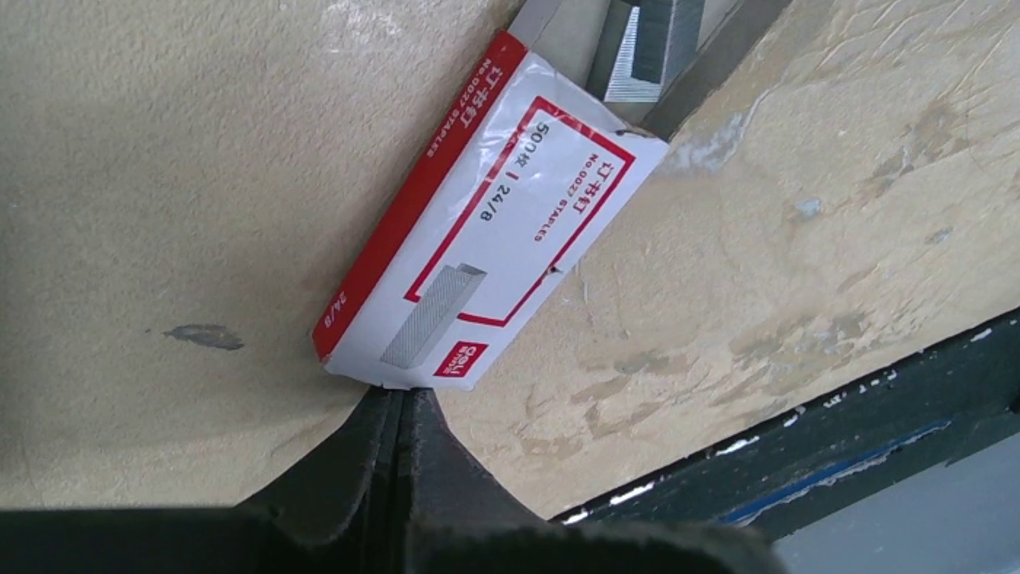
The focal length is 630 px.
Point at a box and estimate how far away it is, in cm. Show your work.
Pixel: (488, 207)
Edge pixels: (374, 383), (584, 90)
Size in pixels = sqrt((584 - 374)^2 + (383 - 90)^2) = 360 px
Actual size: about 6.8 cm
Depth = focal length * actual size / size in pixels = 630 * 6.8 / 360 = 11.9 cm
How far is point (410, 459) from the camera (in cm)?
9.3
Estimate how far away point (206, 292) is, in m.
0.116
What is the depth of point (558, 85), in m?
0.099
